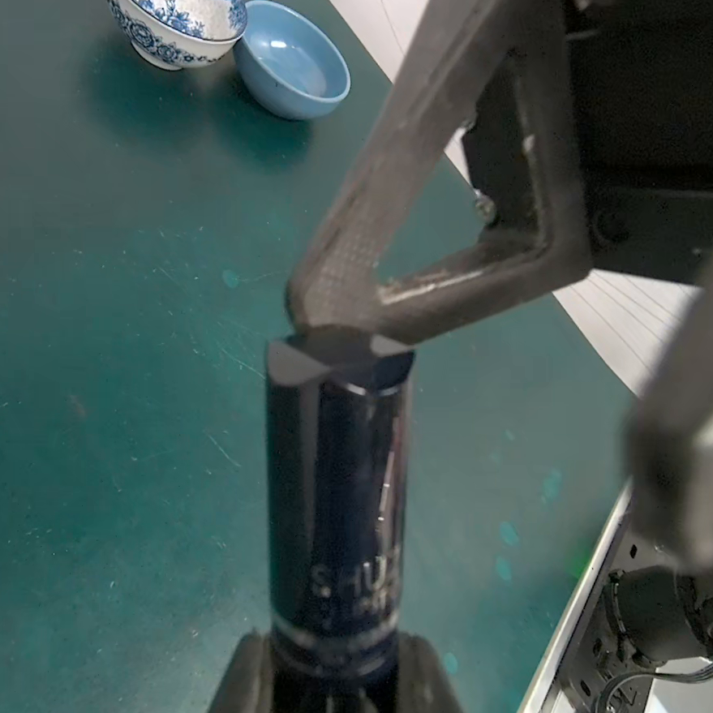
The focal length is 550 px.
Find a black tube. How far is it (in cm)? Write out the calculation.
Position in the image: (315, 471)
Edge pixels: (270, 588), (399, 595)
Span in the image = sqrt((399 - 270)**2 + (595 - 588)**2) = 129 px
Real span ~ 1.8 cm
Distance = focal length * real span / span in the image = 550 * 1.8 / 129 = 7.7 cm
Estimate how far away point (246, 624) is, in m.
0.292
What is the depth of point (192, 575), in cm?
28.9
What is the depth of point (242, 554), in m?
0.308
